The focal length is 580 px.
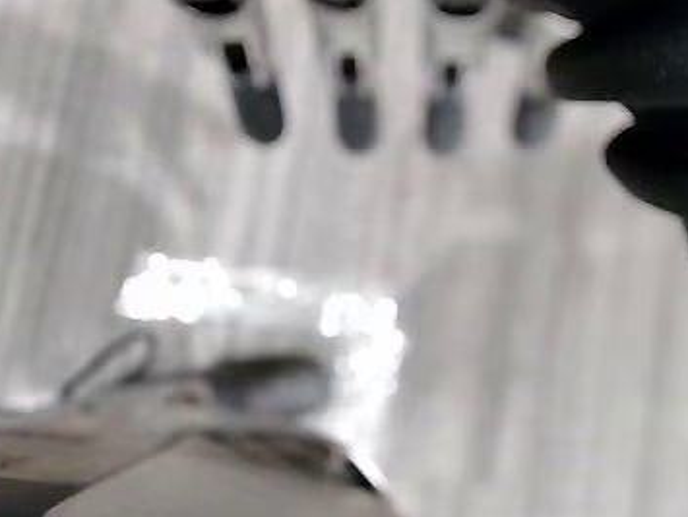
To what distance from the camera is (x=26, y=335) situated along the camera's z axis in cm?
53.7

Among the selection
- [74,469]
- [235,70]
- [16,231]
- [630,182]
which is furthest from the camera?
[16,231]

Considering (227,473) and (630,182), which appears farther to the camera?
(227,473)

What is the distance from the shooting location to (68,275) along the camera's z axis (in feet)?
1.782

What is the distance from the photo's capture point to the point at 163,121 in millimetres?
561

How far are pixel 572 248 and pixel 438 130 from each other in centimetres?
48.1

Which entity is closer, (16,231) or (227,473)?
(227,473)

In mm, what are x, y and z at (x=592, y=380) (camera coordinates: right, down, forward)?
(260, 128, 602)

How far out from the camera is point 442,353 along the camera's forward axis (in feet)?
1.906

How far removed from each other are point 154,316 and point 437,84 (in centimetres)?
45.5

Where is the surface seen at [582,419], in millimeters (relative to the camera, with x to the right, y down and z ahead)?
(249, 168, 599)

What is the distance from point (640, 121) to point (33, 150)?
578 millimetres

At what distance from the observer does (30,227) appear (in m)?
0.542

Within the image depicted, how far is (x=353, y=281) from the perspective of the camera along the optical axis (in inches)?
22.50

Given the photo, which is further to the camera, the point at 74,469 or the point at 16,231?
the point at 16,231

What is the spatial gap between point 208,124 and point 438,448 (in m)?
0.387

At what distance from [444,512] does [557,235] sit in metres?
0.303

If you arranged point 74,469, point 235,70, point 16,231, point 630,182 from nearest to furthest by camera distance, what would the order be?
1. point 630,182
2. point 235,70
3. point 74,469
4. point 16,231

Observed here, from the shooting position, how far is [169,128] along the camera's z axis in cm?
56.1

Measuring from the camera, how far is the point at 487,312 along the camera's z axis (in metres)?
0.588

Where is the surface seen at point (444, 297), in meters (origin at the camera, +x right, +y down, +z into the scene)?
(0.102, 0.039, 0.583)

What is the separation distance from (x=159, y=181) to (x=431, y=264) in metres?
0.271

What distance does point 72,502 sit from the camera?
12.4 cm
